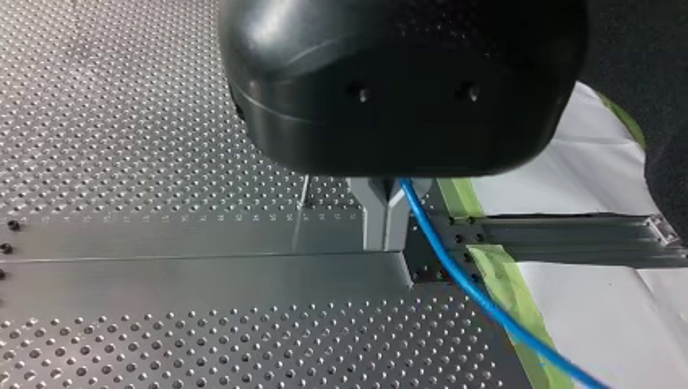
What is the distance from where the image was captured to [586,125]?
0.887m

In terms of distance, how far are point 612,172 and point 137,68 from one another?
0.760m

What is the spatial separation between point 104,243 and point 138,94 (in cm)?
26.2

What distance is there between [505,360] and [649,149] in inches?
21.29

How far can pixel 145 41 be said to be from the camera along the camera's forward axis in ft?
2.545

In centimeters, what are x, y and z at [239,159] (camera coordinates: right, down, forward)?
(-14.4, -6.6, 64.2)

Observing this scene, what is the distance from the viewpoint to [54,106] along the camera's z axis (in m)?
0.641

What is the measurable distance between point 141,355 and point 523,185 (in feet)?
1.797

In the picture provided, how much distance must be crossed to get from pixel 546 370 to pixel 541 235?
0.675 feet

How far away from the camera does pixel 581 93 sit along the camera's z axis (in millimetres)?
966

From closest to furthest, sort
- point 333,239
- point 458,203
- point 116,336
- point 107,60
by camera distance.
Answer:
1. point 116,336
2. point 333,239
3. point 458,203
4. point 107,60

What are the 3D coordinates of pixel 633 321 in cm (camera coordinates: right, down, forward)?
(34.3, 13.5, 59.8)

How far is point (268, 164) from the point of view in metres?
0.647

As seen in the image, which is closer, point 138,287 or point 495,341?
point 138,287

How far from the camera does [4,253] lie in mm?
488

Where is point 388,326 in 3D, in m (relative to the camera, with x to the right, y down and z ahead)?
(0.041, 0.124, 0.522)

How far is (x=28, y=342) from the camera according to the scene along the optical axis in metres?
0.439

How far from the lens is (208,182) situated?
1.988 ft

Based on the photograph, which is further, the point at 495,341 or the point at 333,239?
the point at 333,239

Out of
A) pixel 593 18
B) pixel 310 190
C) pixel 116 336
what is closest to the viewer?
pixel 116 336

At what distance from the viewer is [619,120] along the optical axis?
2.999ft

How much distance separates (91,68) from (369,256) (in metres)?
0.485

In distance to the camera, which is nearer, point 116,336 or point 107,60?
point 116,336
